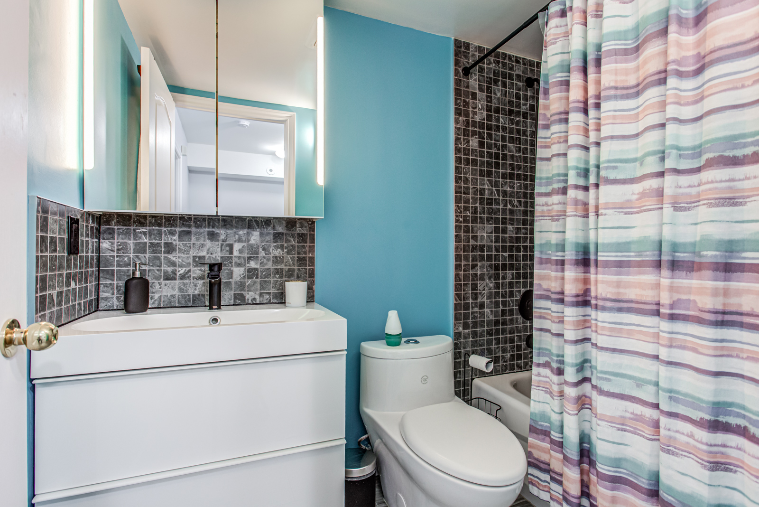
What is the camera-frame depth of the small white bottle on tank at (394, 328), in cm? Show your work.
Opposite edges: (393, 310), (393, 346)
True span parallel to the image plane ≈ 15.6 cm
Span in the image = 346 - 310 = 36 px
Focal length ≈ 390 px
Distance from the camera = focal length · true span / span in the image = 390 · 15.6 / 36 = 169.0 cm
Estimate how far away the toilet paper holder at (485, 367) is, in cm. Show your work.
Opposite edges: (464, 353), (499, 420)
True span parallel to the image plane ≈ 37.0 cm
Span in the image = √((499 - 464)² + (420 - 353)²) = 76 px
Distance from the camera = focal length · true span / span in the image = 390 · 37.0 / 76 = 189.9 cm
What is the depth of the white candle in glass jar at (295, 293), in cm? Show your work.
Opposite edges: (295, 280), (295, 307)
True span parallel to the image plane ≈ 11.2 cm
Span in the image = 307 - 280 = 27 px
Distance from the camera = focal length · true span / span in the image = 390 · 11.2 / 27 = 161.8 cm
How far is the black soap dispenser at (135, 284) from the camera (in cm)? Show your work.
Opposite edges: (136, 262), (136, 312)
True span parallel to the image plane ≈ 18.3 cm
Span in the image = 312 - 262 = 50 px
Distance from the camera = focal length · true span / span in the image = 390 · 18.3 / 50 = 142.7 cm
